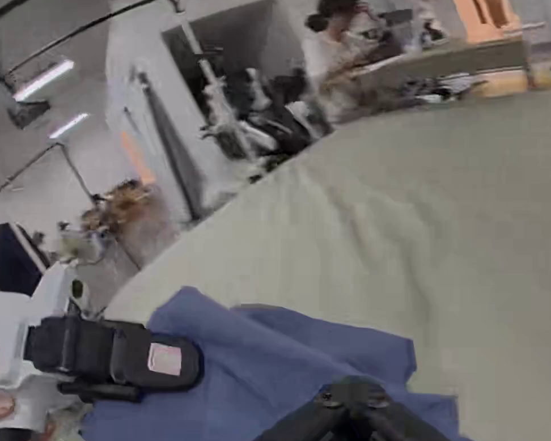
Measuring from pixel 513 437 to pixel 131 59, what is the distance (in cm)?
459.7

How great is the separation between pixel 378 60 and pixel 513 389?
1.48 metres

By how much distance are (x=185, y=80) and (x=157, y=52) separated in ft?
1.74

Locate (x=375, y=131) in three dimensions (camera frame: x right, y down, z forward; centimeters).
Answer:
(29.4, -27.5, 92.1)

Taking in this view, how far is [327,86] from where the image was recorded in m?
1.50

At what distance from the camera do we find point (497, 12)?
3.94 meters

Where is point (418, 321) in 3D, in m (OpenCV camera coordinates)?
(0.121, 0.087, 0.248)

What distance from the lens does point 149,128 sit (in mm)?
3868

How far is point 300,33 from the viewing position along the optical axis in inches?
175.21

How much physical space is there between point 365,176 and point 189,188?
354.2cm

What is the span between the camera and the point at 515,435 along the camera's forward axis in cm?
12.4

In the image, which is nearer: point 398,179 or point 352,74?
point 398,179

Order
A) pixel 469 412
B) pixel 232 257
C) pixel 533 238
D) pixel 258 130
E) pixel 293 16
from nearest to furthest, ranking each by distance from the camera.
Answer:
1. pixel 469 412
2. pixel 533 238
3. pixel 232 257
4. pixel 258 130
5. pixel 293 16

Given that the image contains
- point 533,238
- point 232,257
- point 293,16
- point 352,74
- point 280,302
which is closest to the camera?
point 533,238

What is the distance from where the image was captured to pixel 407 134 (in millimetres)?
745

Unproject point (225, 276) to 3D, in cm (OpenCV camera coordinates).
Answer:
(-8.6, 9.3, 53.6)

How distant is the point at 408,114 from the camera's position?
3.148 ft

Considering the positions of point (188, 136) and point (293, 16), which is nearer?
point (188, 136)

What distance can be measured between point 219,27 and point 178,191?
8.690 ft

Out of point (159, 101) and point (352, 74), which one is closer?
point (352, 74)

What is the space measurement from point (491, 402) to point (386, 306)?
0.14 metres

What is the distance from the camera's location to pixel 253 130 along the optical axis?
2.99 metres

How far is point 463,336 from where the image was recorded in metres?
0.21
